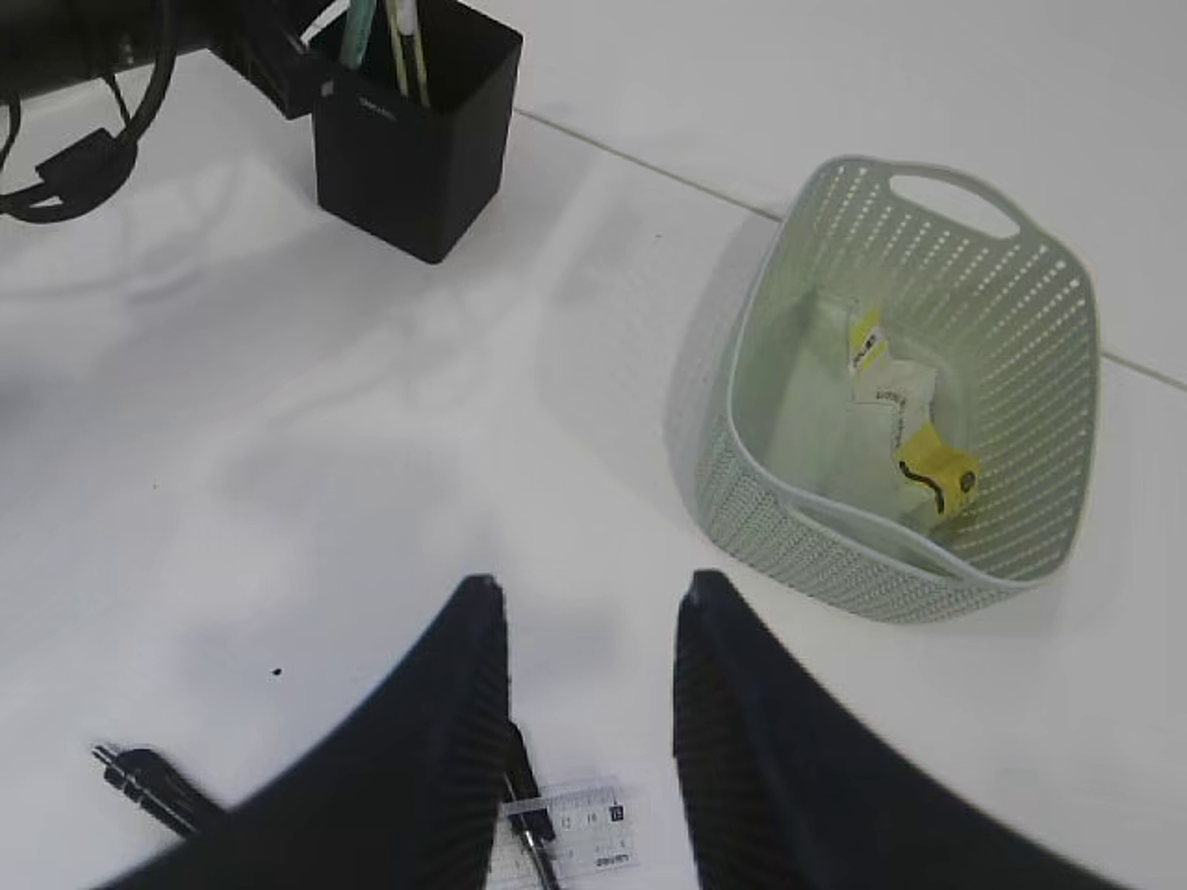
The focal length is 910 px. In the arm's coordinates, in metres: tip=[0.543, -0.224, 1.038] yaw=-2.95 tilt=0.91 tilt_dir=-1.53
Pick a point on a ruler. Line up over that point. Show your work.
Ruler: at (590, 820)
Where the gripper would land: (450, 781)
Gap right in the picture ≈ 0.052 m
Gap up in the picture ≈ -0.014 m
Picture right, in the arm's axes = (cos(yaw), sin(yaw)) = (cos(-2.95), sin(-2.95)) = (-0.982, -0.190)
Picture up, in the arm's axes = (-sin(yaw), cos(yaw)) = (0.190, -0.982)
Move = gap right × picture right + gap up × picture up = 0.052 × (-0.982, -0.190) + (-0.014) × (0.190, -0.982) = (-0.054, 0.004) m
Target = tip + move = (0.543, -0.224) + (-0.054, 0.004) = (0.489, -0.220) m
Length of the move = √((-0.054)² + 0.004²) = 0.054 m
Lined up to begin with (within 0.02 m)? 0.054 ≥ 0.02, so no
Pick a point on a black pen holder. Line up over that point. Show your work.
Black pen holder: at (410, 171)
Where the gripper would land: (450, 781)
Gap right in the picture ≈ -0.036 m
Gap up in the picture ≈ 0.266 m
Picture right, in the arm's axes = (cos(yaw), sin(yaw)) = (cos(-2.95), sin(-2.95)) = (-0.982, -0.190)
Picture up, in the arm's axes = (-sin(yaw), cos(yaw)) = (0.190, -0.982)
Move = gap right × picture right + gap up × picture up = -0.036 × (-0.982, -0.190) + 0.266 × (0.190, -0.982) = (0.086, -0.254) m
Target = tip + move = (0.543, -0.224) + (0.086, -0.254) = (0.629, -0.478) m
Length of the move = √(0.086² + (-0.254)²) = 0.268 m
Lined up to begin with (within 0.02 m)? 0.268 ≥ 0.02, so no
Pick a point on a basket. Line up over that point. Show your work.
Basket: at (991, 310)
Where the gripper would land: (450, 781)
Gap right in the picture ≈ 0.273 m
Gap up in the picture ≈ 0.233 m
Picture right, in the arm's axes = (cos(yaw), sin(yaw)) = (cos(-2.95), sin(-2.95)) = (-0.982, -0.190)
Picture up, in the arm's axes = (-sin(yaw), cos(yaw)) = (0.190, -0.982)
Move = gap right × picture right + gap up × picture up = 0.273 × (-0.982, -0.190) + 0.233 × (0.190, -0.982) = (-0.224, -0.281) m
Target = tip + move = (0.543, -0.224) + (-0.224, -0.281) = (0.319, -0.505) m
Length of the move = √((-0.224)² + (-0.281)²) = 0.359 m
Lined up to begin with (within 0.02 m)? 0.359 ≥ 0.02, so no
